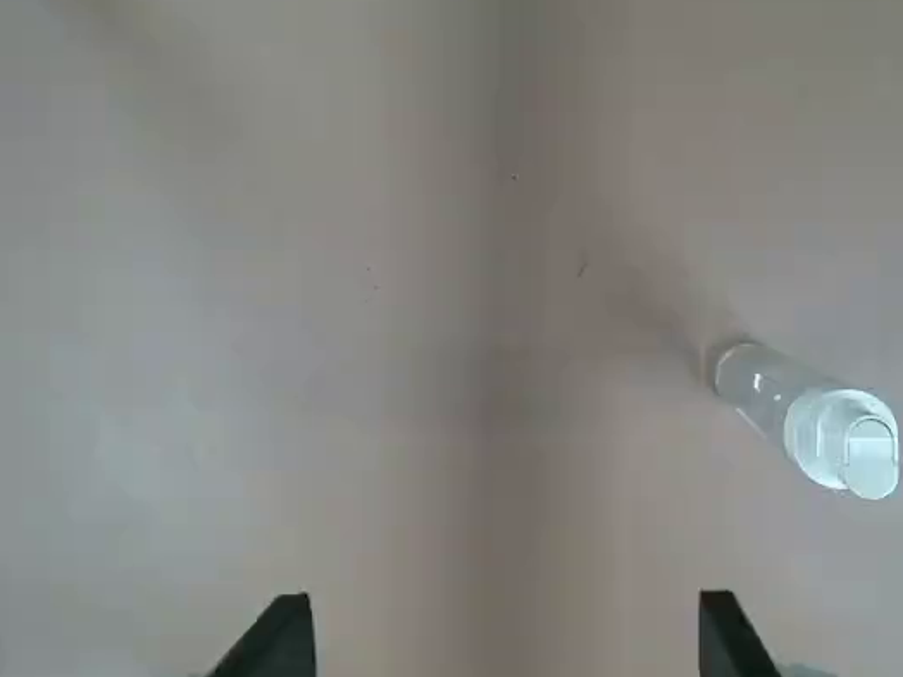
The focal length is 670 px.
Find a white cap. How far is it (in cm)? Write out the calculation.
Location: (840, 429)
Edges: (786, 444), (896, 444)
Apparent span = 896 - 786 = 110 px
Real span ~ 6.4 cm
Distance from the camera = focal length * real span / apparent span = 670 * 6.4 / 110 = 39.0 cm
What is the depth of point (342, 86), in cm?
57.8
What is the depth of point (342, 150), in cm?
58.6
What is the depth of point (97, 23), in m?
0.577
